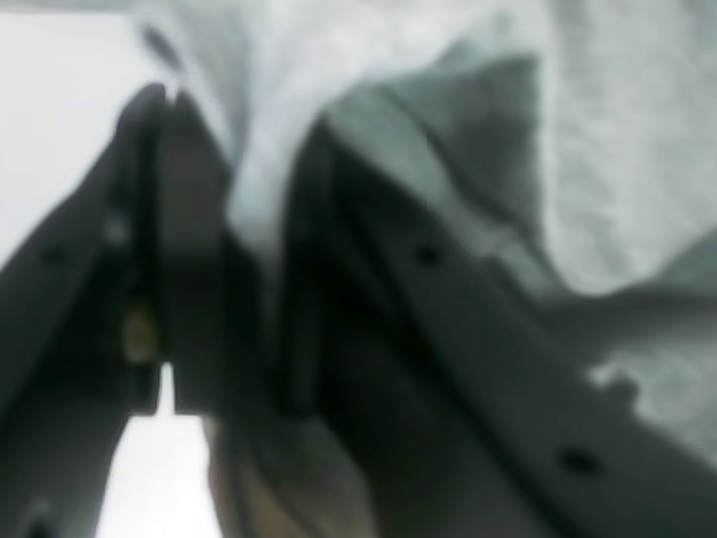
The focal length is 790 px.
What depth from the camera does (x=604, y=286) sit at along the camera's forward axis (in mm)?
205

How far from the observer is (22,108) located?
0.254m

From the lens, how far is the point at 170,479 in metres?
0.241

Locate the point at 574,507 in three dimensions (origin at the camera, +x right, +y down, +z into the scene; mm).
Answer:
(14, 16, 58)

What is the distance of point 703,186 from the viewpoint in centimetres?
20.7

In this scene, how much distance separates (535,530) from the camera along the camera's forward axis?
60 mm

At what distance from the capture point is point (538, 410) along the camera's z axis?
0.068 m

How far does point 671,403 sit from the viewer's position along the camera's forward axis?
0.669ft

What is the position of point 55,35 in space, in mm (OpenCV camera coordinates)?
(-105, -81, 255)

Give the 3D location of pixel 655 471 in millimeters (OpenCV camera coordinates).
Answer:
(21, 14, 64)

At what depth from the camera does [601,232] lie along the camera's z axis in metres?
0.203

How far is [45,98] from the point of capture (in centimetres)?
25.4
